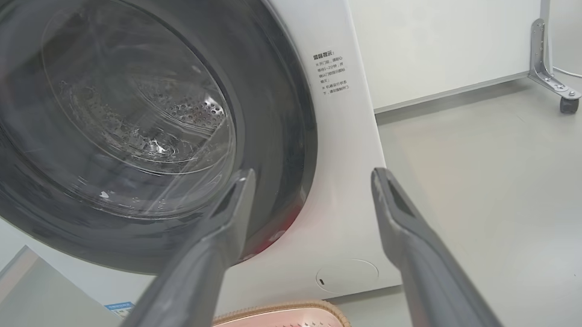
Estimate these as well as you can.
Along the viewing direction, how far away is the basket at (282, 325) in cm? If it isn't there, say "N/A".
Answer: 48.7
